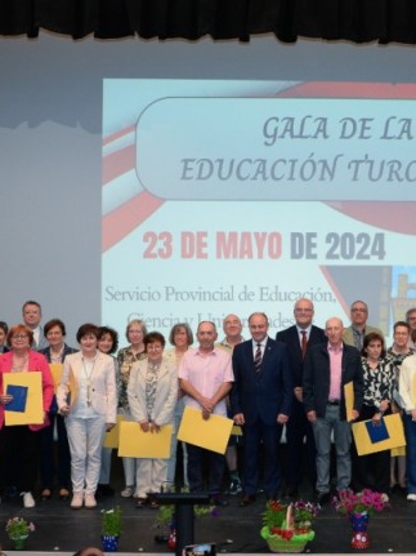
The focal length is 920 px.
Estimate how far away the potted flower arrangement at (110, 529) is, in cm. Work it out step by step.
Opposite edges: (111, 508), (111, 551)
True size ≈ 24.4 cm
Apparent size = 551 - 508 = 43 px
Depth = focal length × true size / apparent size = 920 × 24.4 / 43 = 522.0 cm
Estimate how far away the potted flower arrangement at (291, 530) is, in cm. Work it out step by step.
Opposite edges: (259, 531), (315, 531)
True size ≈ 30.6 cm
Apparent size = 315 - 259 = 56 px
Depth = focal length × true size / apparent size = 920 × 30.6 / 56 = 502.7 cm
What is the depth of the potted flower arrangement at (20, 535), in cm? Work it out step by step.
Opposite edges: (19, 515), (19, 550)
True size ≈ 19.1 cm
Apparent size = 550 - 515 = 35 px
Depth = focal length × true size / apparent size = 920 × 19.1 / 35 = 502.1 cm
